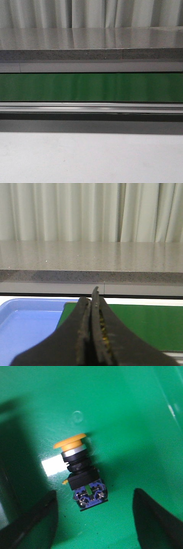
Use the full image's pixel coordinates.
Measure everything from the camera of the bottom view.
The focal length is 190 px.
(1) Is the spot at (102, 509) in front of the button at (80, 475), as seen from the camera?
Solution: No.
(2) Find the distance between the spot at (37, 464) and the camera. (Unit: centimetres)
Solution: 21.7 cm.
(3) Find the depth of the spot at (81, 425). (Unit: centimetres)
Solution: 21.5 cm.
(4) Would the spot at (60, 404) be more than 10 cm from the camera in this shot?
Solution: Yes.
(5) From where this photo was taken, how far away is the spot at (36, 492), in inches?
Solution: 8.6 in.
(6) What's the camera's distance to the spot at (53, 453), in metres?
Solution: 0.216 m.
